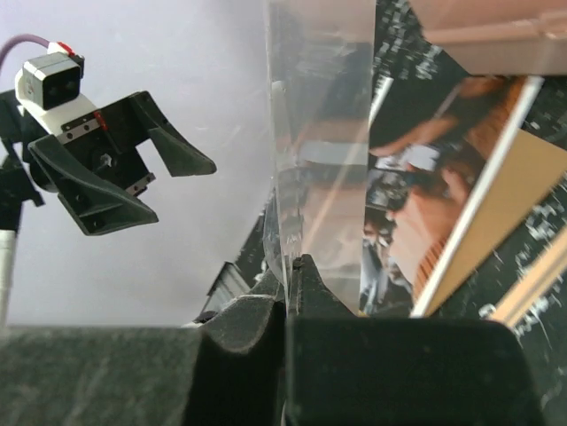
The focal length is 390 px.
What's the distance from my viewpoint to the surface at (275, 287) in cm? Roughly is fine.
approx. 11 cm
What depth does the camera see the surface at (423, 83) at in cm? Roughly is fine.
approx. 65 cm
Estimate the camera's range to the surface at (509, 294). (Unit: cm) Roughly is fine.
approx. 41 cm
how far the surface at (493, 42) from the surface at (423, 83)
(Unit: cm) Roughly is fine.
approx. 20 cm
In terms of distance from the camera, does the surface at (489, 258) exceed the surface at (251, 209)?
nope
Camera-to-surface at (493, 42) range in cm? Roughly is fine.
approx. 45 cm
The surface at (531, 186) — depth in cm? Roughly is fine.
approx. 44 cm
